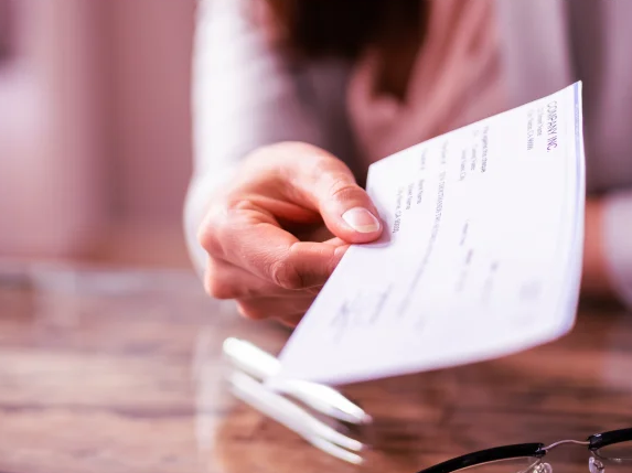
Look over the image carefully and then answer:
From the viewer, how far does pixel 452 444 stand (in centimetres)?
32

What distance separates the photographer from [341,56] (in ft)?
2.74

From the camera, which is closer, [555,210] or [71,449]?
[555,210]

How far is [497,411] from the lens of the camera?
0.36 metres

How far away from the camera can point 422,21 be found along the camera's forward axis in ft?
2.29

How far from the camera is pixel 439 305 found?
22cm

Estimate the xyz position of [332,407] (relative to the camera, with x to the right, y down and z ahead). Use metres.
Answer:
(0.01, 0.09, 0.36)

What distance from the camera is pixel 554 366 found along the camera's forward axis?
0.43 m

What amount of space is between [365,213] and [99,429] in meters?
0.18

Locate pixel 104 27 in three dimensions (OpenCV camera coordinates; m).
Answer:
(-0.66, -0.66, 2.11)

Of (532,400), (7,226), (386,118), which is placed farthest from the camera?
(7,226)

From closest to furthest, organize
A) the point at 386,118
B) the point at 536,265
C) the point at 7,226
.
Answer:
the point at 536,265, the point at 386,118, the point at 7,226

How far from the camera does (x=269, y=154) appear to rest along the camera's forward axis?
0.39m

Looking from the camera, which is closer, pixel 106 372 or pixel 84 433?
pixel 84 433

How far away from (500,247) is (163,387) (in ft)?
0.81

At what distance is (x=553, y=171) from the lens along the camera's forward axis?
0.26 m

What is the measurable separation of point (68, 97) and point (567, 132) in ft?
7.10

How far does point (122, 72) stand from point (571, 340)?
204cm

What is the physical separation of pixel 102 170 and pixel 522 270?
215 centimetres

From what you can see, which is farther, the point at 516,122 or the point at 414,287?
the point at 516,122

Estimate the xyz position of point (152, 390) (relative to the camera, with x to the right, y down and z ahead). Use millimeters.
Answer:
(-97, 92, 398)

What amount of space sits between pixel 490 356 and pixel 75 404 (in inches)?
10.1

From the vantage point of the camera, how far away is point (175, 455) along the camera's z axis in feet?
1.04
